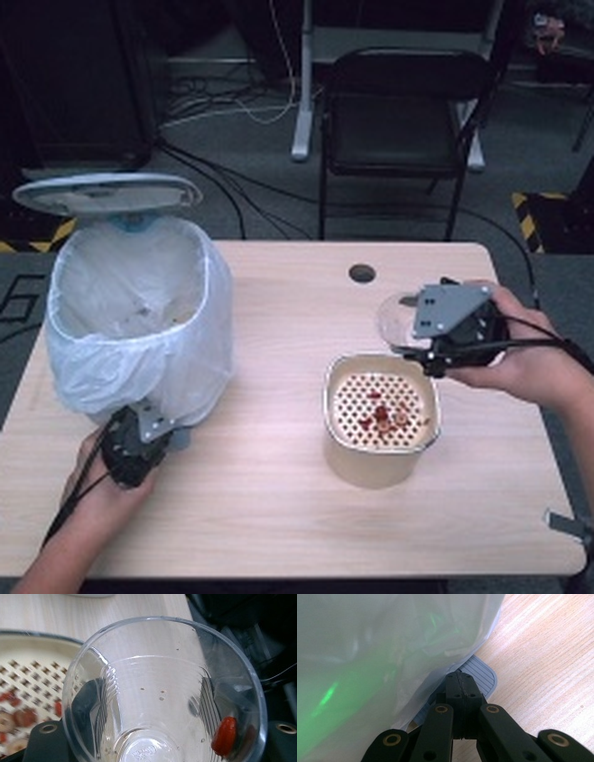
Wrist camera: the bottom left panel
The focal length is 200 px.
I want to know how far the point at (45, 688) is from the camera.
Depth: 186 millimetres.
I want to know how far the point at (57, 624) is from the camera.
Depth: 322 millimetres.
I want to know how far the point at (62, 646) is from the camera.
Depth: 190 millimetres.
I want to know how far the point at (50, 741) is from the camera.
Depth: 62 millimetres.
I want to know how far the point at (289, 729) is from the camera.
Depth: 72 millimetres.
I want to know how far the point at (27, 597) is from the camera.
Depth: 306 millimetres.
